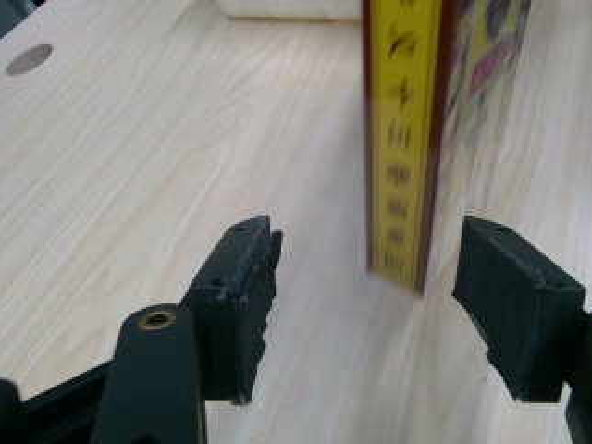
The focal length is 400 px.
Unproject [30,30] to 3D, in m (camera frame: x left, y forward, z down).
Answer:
(0.292, 0.470, -0.212)

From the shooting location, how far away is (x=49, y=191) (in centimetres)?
29.4

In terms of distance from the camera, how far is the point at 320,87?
0.897ft

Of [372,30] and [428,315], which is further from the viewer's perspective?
[428,315]

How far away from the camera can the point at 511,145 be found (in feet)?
0.67

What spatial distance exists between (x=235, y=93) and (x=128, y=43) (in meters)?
0.16

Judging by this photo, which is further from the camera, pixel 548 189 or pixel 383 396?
pixel 548 189

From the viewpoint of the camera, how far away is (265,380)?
0.18 metres

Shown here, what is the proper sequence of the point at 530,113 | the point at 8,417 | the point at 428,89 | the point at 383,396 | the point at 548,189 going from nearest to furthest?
the point at 8,417 → the point at 428,89 → the point at 383,396 → the point at 548,189 → the point at 530,113

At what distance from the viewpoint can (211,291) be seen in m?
0.07

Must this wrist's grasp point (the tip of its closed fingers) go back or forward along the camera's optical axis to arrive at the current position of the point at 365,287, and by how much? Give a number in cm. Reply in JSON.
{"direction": "forward", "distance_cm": 7.3}

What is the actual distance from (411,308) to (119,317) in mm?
150

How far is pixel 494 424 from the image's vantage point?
0.14 m

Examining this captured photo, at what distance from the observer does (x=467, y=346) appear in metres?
0.16

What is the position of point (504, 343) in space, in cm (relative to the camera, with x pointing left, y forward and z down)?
(-4.1, 7.5, 2.4)

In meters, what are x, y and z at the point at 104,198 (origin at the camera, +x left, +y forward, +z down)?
(0.124, 0.273, -0.015)

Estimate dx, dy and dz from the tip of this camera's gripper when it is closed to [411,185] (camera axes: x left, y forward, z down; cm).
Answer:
(-1.4, 0.2, -1.8)

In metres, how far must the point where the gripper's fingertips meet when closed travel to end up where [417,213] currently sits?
0.02

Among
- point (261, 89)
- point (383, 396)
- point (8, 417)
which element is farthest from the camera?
point (261, 89)

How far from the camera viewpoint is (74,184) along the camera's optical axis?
0.29m

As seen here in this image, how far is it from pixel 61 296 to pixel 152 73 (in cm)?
19.9

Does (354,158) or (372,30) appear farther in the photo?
(354,158)

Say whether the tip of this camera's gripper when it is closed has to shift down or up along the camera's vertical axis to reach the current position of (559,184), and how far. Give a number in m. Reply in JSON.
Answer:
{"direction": "up", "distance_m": 0.026}

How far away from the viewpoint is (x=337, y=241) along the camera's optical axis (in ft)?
0.67

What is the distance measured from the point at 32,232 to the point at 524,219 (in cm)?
29.3

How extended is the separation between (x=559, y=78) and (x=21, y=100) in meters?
0.43

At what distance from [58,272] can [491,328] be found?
24.5 centimetres
